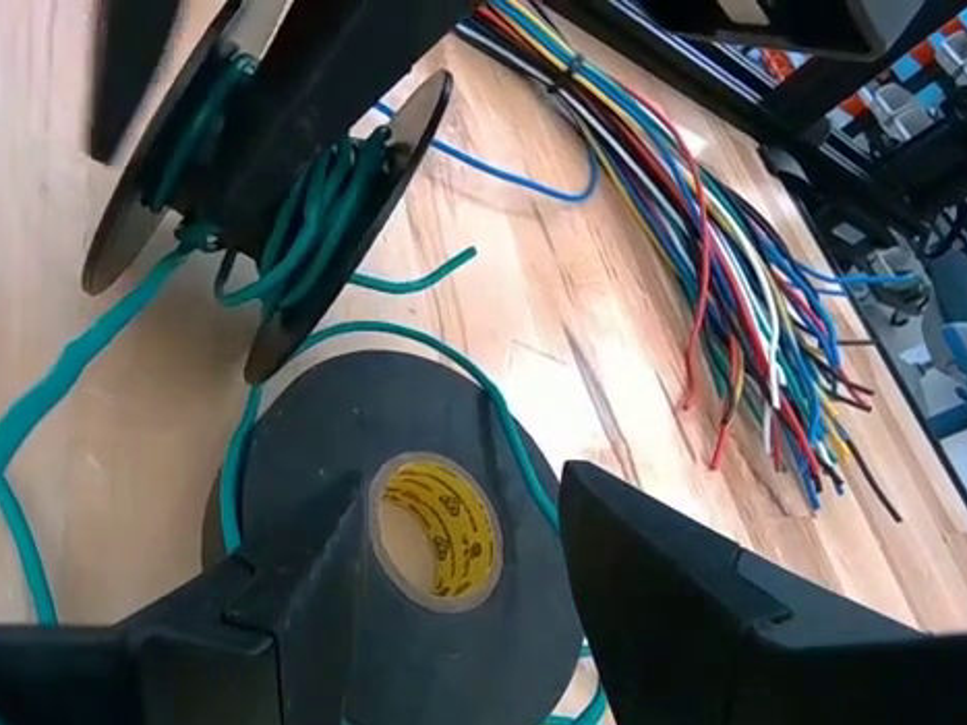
Estimate the straight-line distance from the gripper tips to the black tape roll. Use meters.
Answer: about 0.031 m
